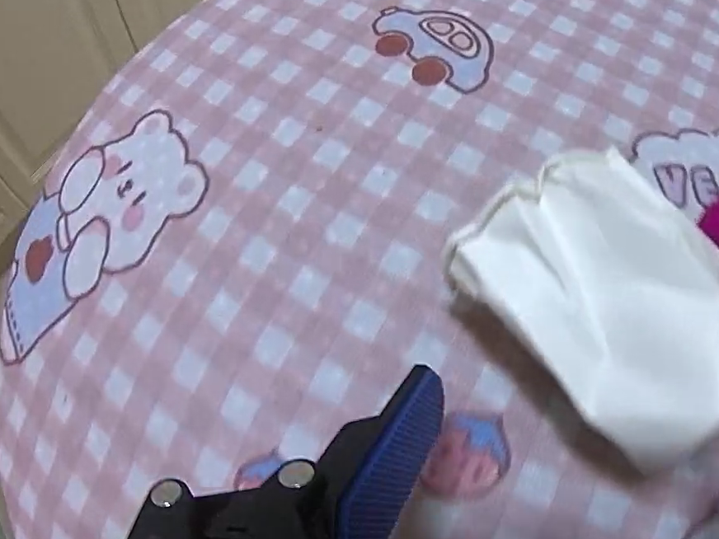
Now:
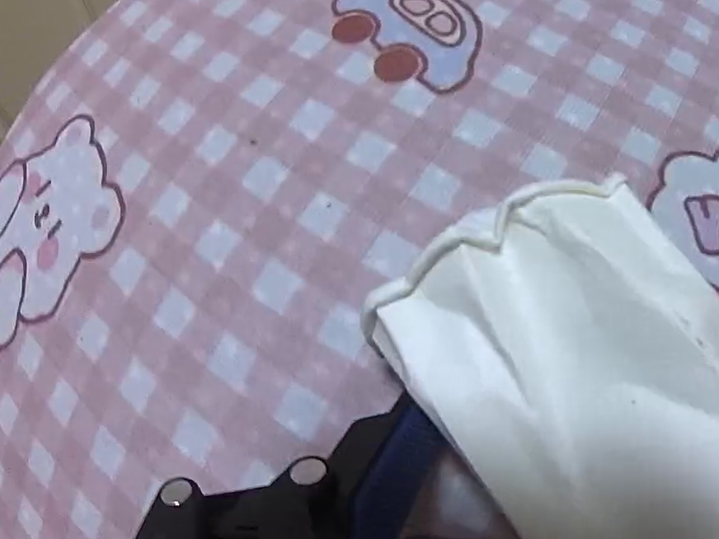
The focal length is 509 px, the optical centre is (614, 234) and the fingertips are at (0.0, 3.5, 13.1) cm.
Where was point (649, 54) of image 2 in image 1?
[624, 61]
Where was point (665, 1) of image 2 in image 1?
[637, 18]
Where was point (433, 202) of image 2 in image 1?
[464, 169]
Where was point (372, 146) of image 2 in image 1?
[415, 130]
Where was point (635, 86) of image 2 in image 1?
[613, 84]
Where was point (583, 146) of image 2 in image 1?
[575, 129]
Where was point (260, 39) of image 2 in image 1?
[316, 52]
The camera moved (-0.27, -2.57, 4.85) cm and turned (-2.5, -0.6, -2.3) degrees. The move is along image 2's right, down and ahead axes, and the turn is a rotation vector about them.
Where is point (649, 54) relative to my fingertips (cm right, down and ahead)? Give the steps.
Same point in image 1: (624, 61)
Lens distortion: small
With the camera's turn undone = (624, 61) rotated by (2.5, 0.6, 2.3) degrees = (637, 36)
Parallax in y = 36 - 54 = -18 px
Pixels from centre = 36 - 234 = -198 px
Depth = (focal length * move down - pixels from centre * move ahead) / parallax = (509 * (-2.57) - (-198) * 4.85) / (-18) = (-1308.13 - (-960.3)) / (-18) = -347.83 / (-18) = 19.3 cm
Right of the camera: about 1.4 cm
Down from the camera: about -7.2 cm
From the fingertips = (right, down, depth) - fingertips = (1.4, -7.2, 19.3) - (0.0, 3.5, 13.1) = (1.4, -10.7, 6.2) cm
Would closing now pinch that exact spot? no
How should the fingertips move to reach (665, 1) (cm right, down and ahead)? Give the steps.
Same point in image 1: (637, 18)
Lens distortion: too large to triangulate
Depth: about 20.5 cm
Right of the camera: about 2.2 cm
Down from the camera: about -10.2 cm
From the fingertips = (right, down, depth) - fingertips = (2.2, -10.2, 20.5) - (0.0, 3.5, 13.1) = (2.2, -13.7, 7.4) cm
Would closing now pinch that exact spot? no
